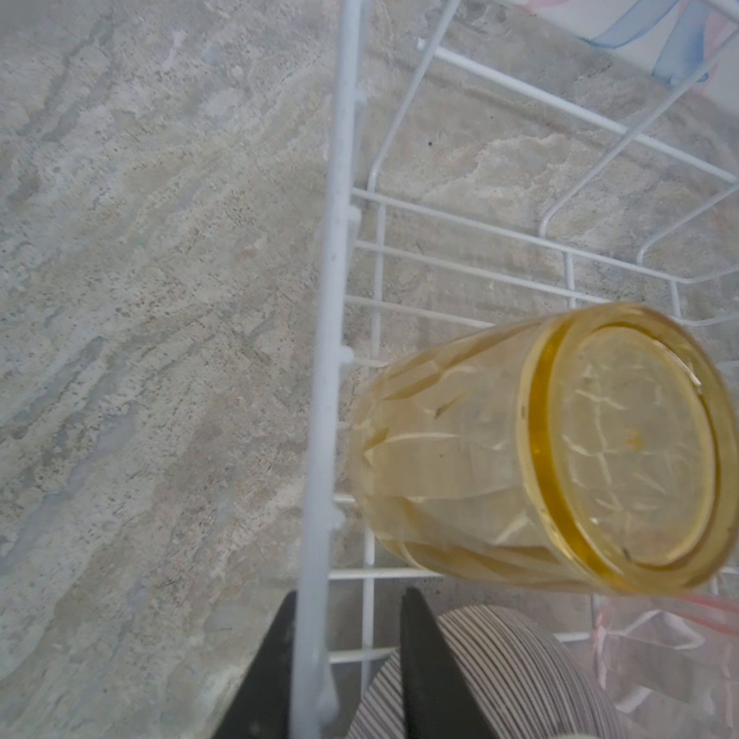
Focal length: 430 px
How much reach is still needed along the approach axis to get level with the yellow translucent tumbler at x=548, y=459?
The yellow translucent tumbler at x=548, y=459 is 0.8 centimeters ahead.
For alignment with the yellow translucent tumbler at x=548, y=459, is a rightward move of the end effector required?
Yep.
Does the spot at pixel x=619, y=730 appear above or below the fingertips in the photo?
The spot at pixel x=619, y=730 appears below the fingertips in the photo.
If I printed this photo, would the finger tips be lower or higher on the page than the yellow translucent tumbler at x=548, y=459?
The finger tips are lower in the photo.
